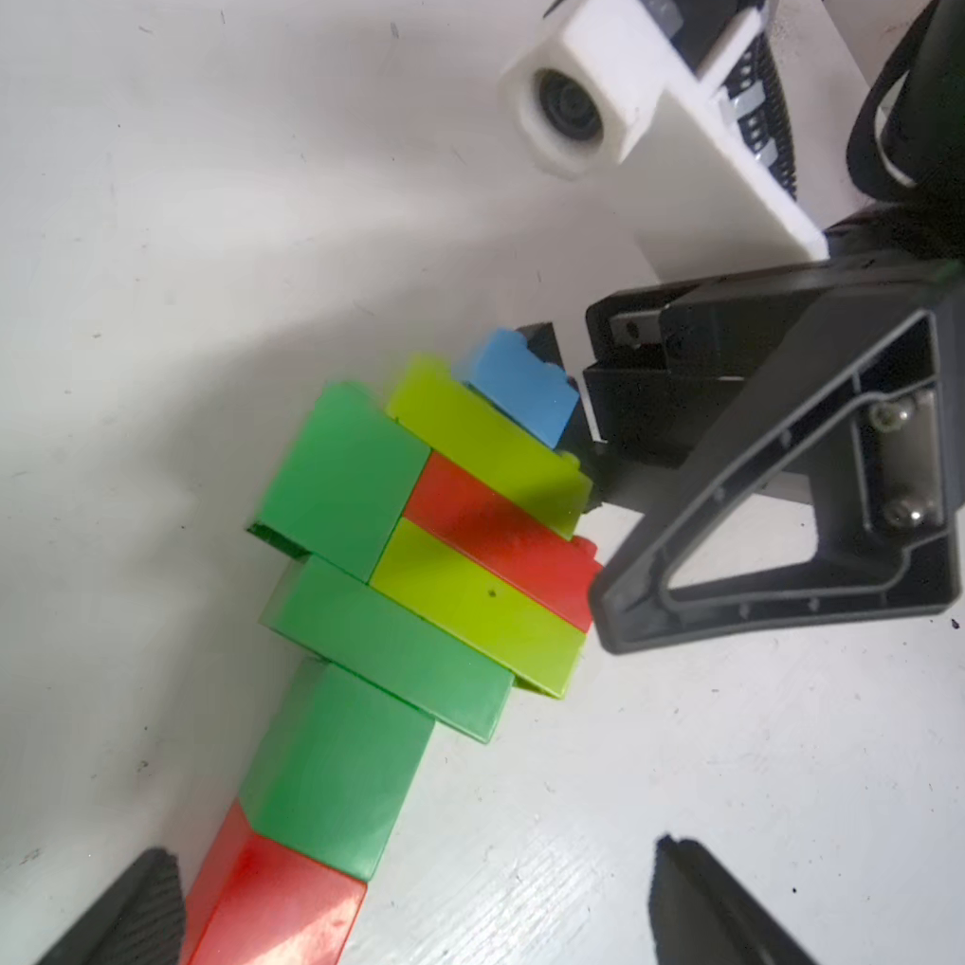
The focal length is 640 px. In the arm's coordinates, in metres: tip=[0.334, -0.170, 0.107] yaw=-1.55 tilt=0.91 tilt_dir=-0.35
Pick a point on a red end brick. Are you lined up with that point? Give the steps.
Red end brick: pixel (263, 940)
Spot straight below the gripper: (306, 837)
Offset right in the picture ≈ -0.007 m
Offset up in the picture ≈ -0.020 m
Picture right, in the arm's axes = (cos(yaw), sin(yaw)) = (cos(-1.55), sin(-1.55)) = (0.021, -1.000)
Picture up, in the arm's axes = (-sin(yaw), cos(yaw)) = (1.000, 0.021)
Move = offset right × picture right + offset up × picture up = -0.007 × (0.021, -1.000) + (-0.020) × (1.000, 0.021) = (-0.020, 0.007) m
New position = tip + move = (0.334, -0.170) + (-0.020, 0.007) = (0.314, -0.163) m
Length of the move = √((-0.020)² + 0.007²) = 0.021 m
Lined up (within 0.02 m)? 0.021 ≥ 0.02, so no
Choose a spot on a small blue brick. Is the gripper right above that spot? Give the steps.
Small blue brick: pixel (518, 388)
Spot straight below the gripper: (306, 837)
Offset right in the picture ≈ 0.047 m
Offset up in the picture ≈ 0.111 m
Picture right, in the arm's axes = (cos(yaw), sin(yaw)) = (cos(-1.55), sin(-1.55)) = (0.021, -1.000)
Picture up, in the arm's axes = (-sin(yaw), cos(yaw)) = (1.000, 0.021)
Move = offset right × picture right + offset up × picture up = 0.047 × (0.021, -1.000) + 0.111 × (1.000, 0.021) = (0.112, -0.045) m
New position = tip + move = (0.334, -0.170) + (0.112, -0.045) = (0.446, -0.215) m
Length of the move = √(0.112² + (-0.045)²) = 0.121 m
Lined up (within 0.02 m)? 0.121 ≥ 0.02, so no
